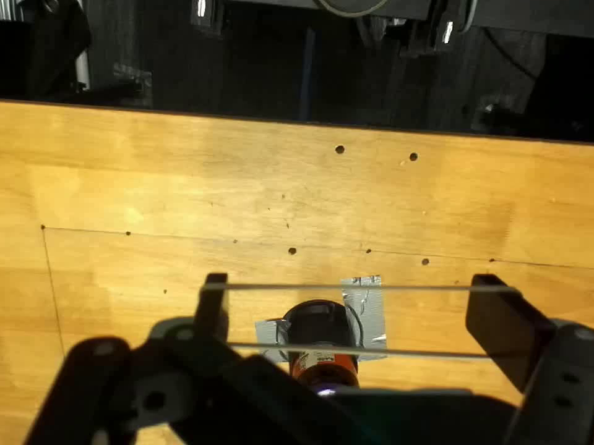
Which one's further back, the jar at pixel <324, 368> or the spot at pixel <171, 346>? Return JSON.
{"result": "jar at pixel <324, 368>"}
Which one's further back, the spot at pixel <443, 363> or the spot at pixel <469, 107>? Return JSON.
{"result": "spot at pixel <469, 107>"}
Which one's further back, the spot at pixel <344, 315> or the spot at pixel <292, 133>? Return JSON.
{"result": "spot at pixel <344, 315>"}
